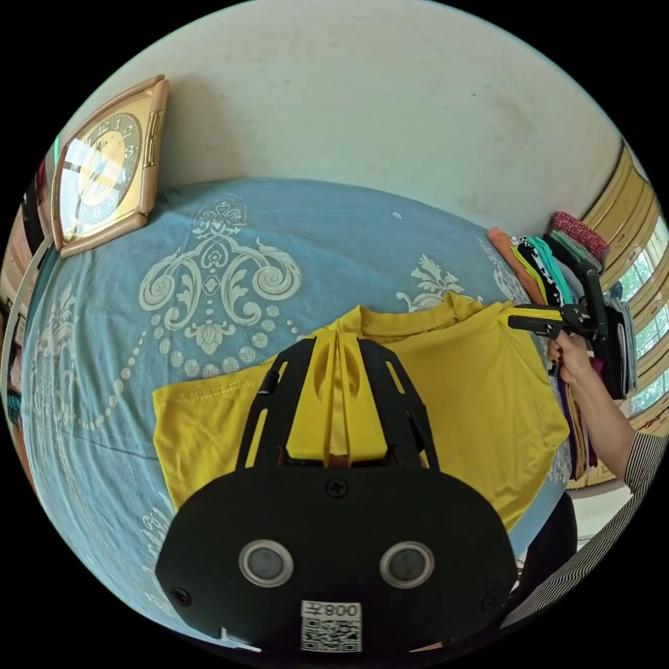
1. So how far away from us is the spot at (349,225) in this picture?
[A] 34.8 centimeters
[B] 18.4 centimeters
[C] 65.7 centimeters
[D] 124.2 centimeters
A
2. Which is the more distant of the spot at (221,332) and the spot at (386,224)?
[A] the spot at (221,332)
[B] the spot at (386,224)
B
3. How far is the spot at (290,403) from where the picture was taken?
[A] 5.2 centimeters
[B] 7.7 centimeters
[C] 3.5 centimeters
B
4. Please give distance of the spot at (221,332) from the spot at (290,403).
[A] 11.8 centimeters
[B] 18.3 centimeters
B
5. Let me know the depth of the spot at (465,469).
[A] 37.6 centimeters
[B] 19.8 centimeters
B
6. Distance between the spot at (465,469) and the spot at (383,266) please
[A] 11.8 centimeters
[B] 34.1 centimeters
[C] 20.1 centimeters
B
